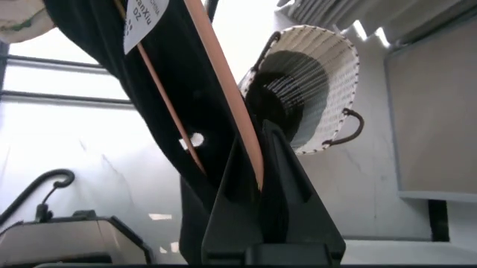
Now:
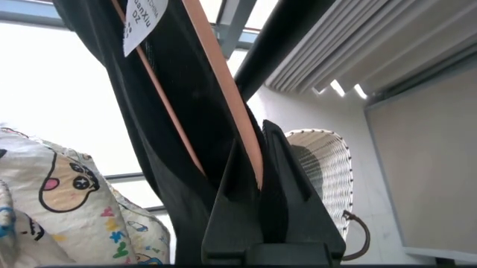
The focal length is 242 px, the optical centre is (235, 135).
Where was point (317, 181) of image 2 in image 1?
[323, 95]
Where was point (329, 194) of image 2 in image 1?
[332, 102]
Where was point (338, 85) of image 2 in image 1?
[361, 27]
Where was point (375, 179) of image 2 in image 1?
[382, 125]
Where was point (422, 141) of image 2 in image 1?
[437, 86]
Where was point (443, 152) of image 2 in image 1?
[457, 95]
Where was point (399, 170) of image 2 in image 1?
[408, 117]
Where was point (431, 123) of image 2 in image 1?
[451, 67]
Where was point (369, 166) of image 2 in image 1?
[379, 112]
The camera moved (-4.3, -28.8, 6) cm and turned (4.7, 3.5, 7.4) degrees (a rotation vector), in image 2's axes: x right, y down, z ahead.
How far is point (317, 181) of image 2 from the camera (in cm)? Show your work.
Same point in image 1: (323, 95)
Lens distortion: small
Without the rotation = (323, 95) rotated by (-4.7, -3.5, -7.4) degrees = (301, 106)
Disparity in y = 106 - 181 = -75 px
Pixels from centre = 106 - 135 = -29 px
Depth = (focal length · move down - pixels from centre · move ahead) / disparity = (242 · (-28.8) - (-29) · 6) / (-75) = (-6969.6 - (-174)) / (-75) = -6795.6 / (-75) = 90.6 cm
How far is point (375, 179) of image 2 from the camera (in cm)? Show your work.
Same point in image 1: (382, 125)
Lens distortion: small
Without the rotation = (382, 125) rotated by (-4.7, -3.5, -7.4) degrees = (361, 128)
Disparity in y = 128 - 179 = -51 px
Pixels from centre = 128 - 135 = -7 px
Depth = (focal length · move down - pixels from centre · move ahead) / disparity = (242 · (-28.8) - (-7) · 6) / (-51) = (-6969.6 - (-42)) / (-51) = -6927.6 / (-51) = 135.8 cm
